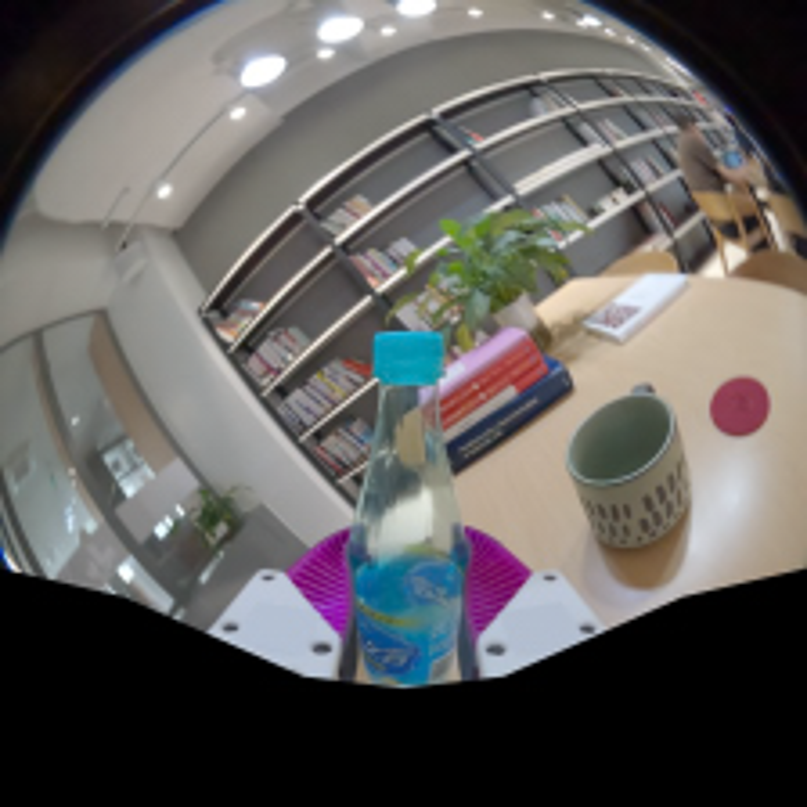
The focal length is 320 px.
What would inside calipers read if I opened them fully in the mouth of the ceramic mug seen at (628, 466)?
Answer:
90 mm
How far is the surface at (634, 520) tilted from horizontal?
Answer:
88 degrees
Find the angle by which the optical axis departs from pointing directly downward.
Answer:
80 degrees
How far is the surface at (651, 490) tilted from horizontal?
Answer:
89 degrees
